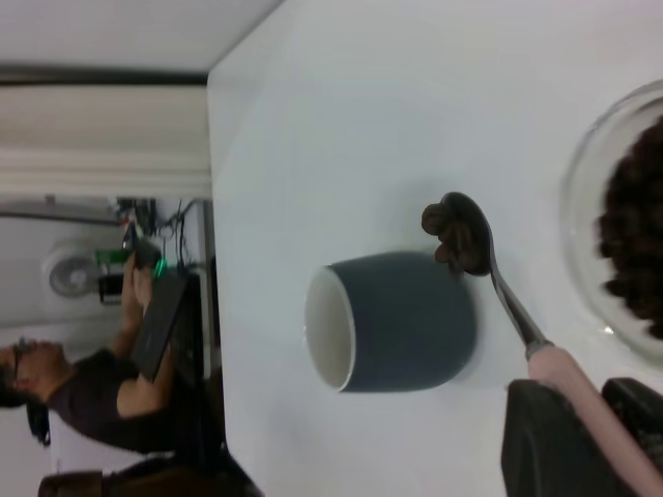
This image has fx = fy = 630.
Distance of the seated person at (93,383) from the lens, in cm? 189.0
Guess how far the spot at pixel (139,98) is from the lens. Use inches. 36.6
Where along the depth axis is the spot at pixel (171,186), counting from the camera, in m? 0.958
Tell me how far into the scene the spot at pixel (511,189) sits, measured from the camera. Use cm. 35.9
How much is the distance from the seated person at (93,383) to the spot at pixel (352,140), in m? 1.612
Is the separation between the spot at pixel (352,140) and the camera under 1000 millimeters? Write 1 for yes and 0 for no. 1
